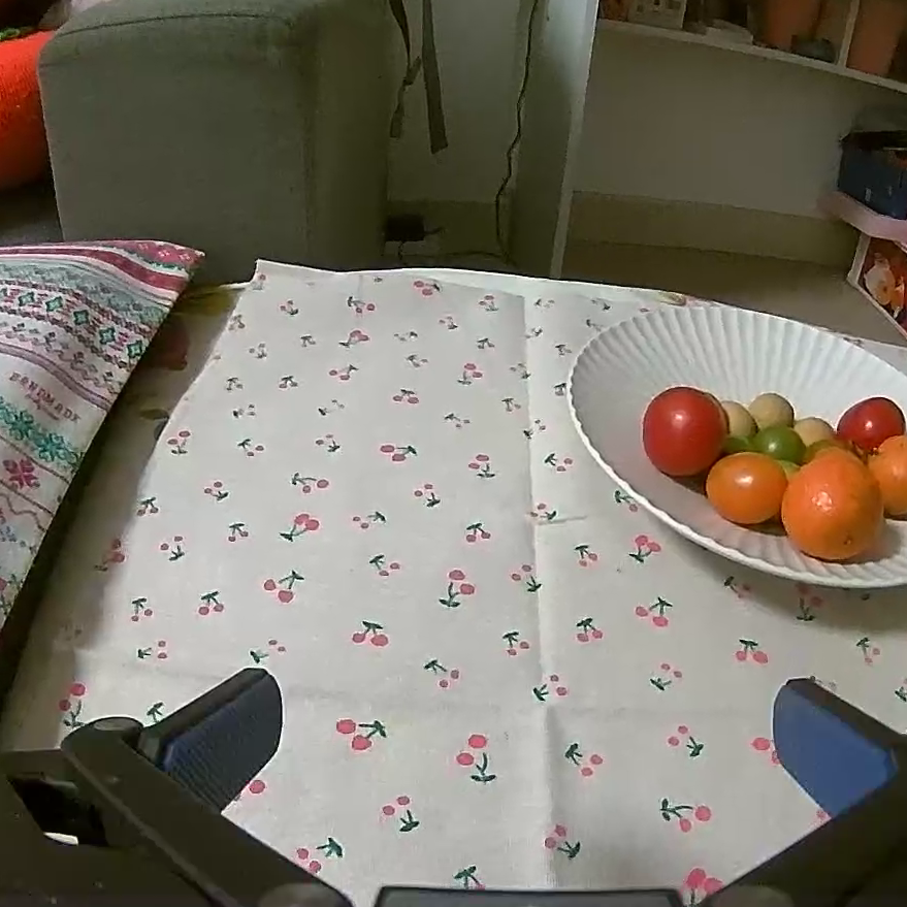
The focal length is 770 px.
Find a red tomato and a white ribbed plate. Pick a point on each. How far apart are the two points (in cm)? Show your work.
Red tomato: pixel (685, 424), depth ≈ 32.1 cm
White ribbed plate: pixel (732, 354), depth ≈ 41.7 cm
Difference in the image plane ≈ 7.0 cm
Depth difference = 41.7 - 32.1 = 9.6 cm
Distance = √(difference in the image plane² + depth difference²) = √(7.0² + 9.6²) = 11.9 cm
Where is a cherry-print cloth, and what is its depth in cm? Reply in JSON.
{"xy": [358, 498], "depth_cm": 34.4}
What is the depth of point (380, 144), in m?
0.76
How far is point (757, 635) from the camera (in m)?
0.31
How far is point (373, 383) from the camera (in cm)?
41.1
